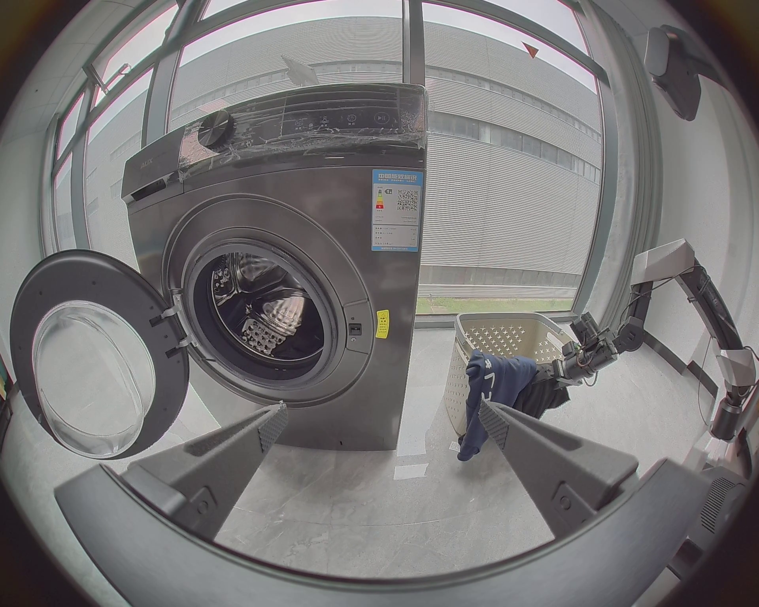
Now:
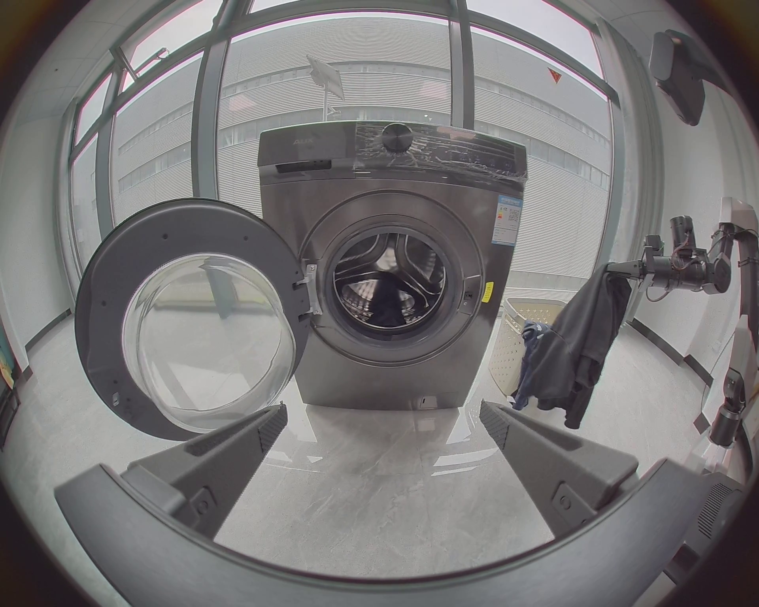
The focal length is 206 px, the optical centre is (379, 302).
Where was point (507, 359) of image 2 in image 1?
[458, 392]
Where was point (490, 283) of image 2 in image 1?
[383, 311]
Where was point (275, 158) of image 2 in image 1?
[130, 187]
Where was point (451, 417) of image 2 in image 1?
[380, 461]
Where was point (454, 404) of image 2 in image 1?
[384, 446]
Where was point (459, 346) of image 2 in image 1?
[363, 391]
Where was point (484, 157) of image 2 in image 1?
[336, 116]
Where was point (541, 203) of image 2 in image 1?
[519, 193]
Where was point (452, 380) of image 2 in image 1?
[368, 425]
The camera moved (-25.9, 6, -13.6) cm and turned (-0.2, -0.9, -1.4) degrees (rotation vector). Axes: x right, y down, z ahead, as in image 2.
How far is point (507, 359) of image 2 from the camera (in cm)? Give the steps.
Match in image 1: (458, 392)
Lens distortion: too large to triangulate
Estimated depth ≈ 71.8 cm
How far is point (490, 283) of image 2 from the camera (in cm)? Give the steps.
Match in image 1: (383, 311)
Lens distortion: too large to triangulate
Estimated depth ≈ 46.6 cm
